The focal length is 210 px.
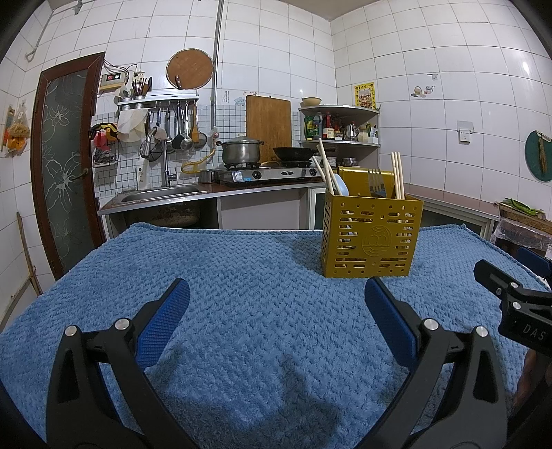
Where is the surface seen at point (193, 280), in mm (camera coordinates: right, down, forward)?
(-126, 92, 299)

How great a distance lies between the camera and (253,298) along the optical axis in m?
0.269

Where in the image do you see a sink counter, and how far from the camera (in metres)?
[166, 200], 0.893 metres

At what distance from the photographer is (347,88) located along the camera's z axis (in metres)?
1.834

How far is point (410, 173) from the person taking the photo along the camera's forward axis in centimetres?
150.2

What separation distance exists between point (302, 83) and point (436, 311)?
209.5 centimetres

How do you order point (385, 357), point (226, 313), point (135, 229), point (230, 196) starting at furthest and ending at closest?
point (230, 196)
point (135, 229)
point (226, 313)
point (385, 357)

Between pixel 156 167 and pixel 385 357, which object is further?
pixel 156 167

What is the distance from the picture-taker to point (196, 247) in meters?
0.418

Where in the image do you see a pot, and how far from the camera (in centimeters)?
(242, 152), 122.6 centimeters

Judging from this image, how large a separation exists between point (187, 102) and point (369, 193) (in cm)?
142.0

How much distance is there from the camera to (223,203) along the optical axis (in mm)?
1087

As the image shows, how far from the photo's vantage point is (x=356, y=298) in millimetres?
264

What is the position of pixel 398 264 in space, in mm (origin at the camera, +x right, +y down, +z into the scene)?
(201, 72, 301)

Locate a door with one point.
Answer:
(66, 159)

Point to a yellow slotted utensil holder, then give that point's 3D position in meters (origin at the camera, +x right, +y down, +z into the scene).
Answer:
[371, 238], at (0.141, 0.027, 0.293)

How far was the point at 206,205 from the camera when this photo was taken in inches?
43.29

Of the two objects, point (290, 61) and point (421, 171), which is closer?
point (421, 171)

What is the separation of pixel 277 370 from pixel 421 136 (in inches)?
72.72

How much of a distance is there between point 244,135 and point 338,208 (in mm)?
1493

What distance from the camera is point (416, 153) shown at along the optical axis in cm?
140.9

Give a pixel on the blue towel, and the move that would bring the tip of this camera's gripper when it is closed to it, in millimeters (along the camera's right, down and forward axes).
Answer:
(242, 276), offset (-52, 52, 187)
